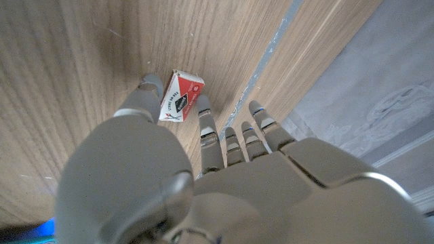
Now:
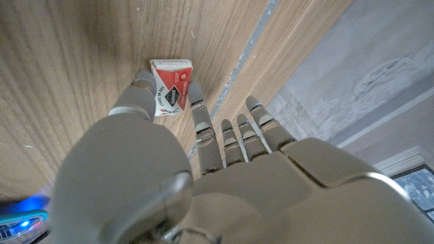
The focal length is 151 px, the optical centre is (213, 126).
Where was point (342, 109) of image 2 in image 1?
[356, 136]
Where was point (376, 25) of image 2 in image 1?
[385, 53]
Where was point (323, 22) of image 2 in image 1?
[329, 51]
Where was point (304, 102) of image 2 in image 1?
[314, 127]
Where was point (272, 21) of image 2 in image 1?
[274, 56]
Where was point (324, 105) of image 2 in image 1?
[336, 131]
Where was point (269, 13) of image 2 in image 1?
[271, 51]
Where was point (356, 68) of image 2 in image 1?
[367, 94]
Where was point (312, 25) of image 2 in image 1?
[317, 55]
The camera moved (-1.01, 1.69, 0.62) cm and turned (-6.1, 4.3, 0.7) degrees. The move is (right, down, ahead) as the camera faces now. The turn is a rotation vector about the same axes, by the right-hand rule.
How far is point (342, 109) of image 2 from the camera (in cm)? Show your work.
Same point in image 1: (356, 136)
Lens distortion: small
With the camera's turn undone = (356, 136) rotated by (6.1, -4.3, -0.7) degrees = (336, 118)
Disparity in y = 118 − 109 = 9 px, too small to triangulate
Depth ≈ 35.4 cm
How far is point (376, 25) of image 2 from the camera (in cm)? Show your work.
Same point in image 1: (385, 53)
Lens distortion: small, but non-square pixels can throw off triangulation
Depth ≈ 30.0 cm
